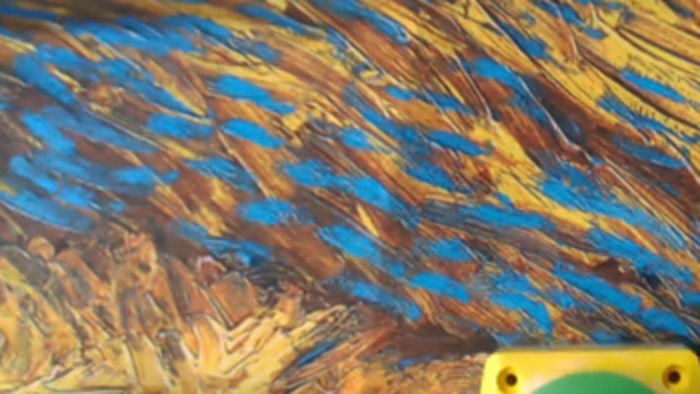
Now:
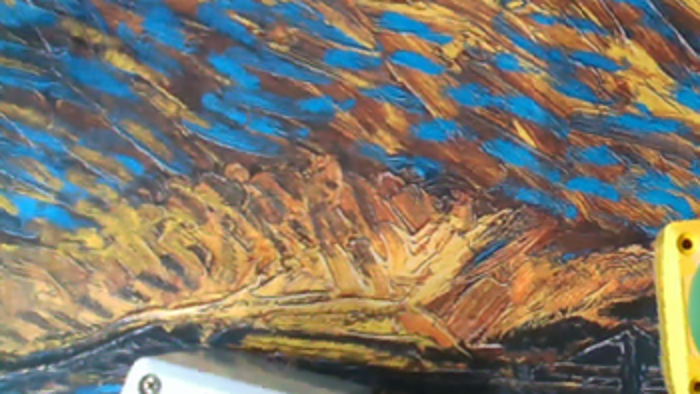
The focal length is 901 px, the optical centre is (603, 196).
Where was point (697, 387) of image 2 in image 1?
out of view
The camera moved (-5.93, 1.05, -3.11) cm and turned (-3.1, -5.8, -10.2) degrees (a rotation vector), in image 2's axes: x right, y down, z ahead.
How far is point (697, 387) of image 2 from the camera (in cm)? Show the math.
Same point in image 1: out of view, so can't triangulate
Estimated depth: about 30.8 cm
